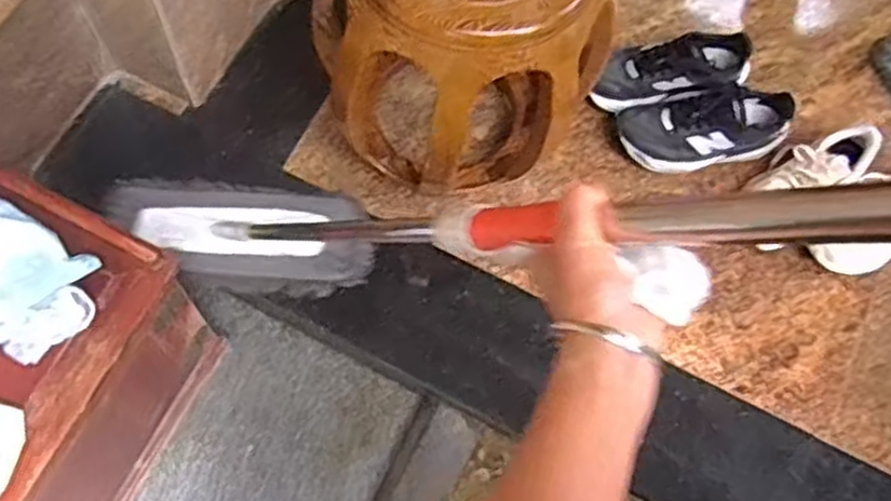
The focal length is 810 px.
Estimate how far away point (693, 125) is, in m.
1.267
